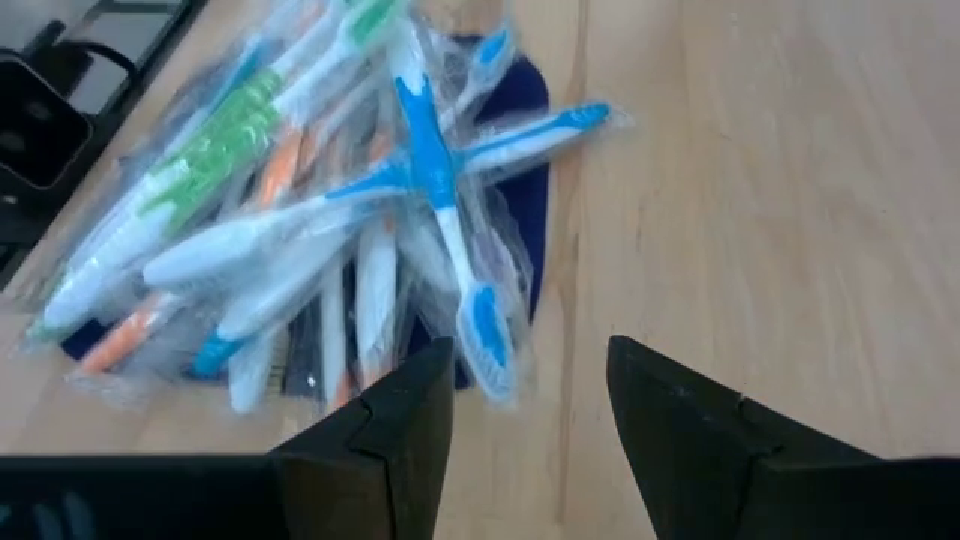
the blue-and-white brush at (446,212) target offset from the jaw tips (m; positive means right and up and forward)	[-0.022, 0.019, 0.058]
